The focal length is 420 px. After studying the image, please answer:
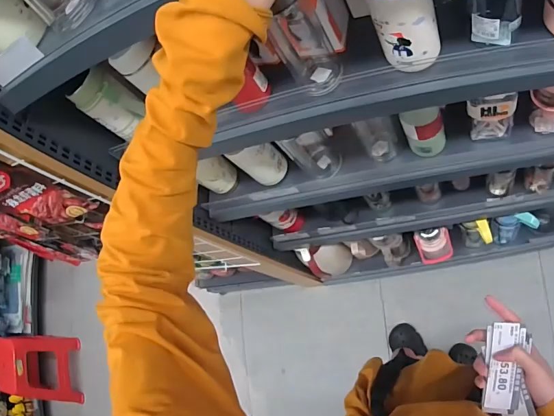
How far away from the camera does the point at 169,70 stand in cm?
27.2

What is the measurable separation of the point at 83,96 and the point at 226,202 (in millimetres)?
412

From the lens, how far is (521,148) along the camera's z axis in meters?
0.698

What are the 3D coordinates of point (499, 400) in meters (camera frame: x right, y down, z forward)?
(0.232, 0.216, 0.379)

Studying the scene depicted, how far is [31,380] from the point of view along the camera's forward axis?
2.133 m

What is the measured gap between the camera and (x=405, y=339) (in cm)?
141.4

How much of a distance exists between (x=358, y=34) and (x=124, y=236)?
16.46 inches

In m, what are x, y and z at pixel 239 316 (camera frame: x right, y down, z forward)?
(-0.167, 0.443, 1.718)

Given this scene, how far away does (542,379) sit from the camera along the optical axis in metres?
0.353

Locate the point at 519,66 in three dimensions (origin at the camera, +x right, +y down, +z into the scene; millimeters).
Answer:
(296, -184, 444)

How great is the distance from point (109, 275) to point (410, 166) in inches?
25.01

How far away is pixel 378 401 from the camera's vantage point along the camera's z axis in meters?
0.539

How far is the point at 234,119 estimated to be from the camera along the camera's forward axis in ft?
1.910

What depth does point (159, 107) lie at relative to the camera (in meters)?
0.286

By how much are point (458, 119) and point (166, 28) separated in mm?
590

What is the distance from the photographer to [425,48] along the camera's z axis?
449 mm
